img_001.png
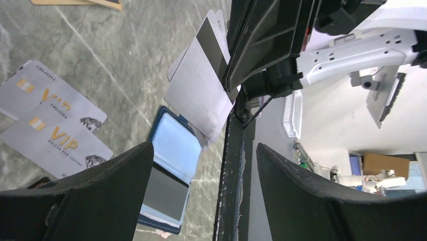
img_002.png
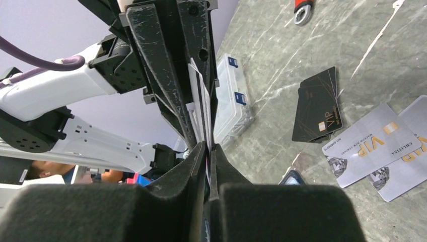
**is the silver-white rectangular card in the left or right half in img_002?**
Right.

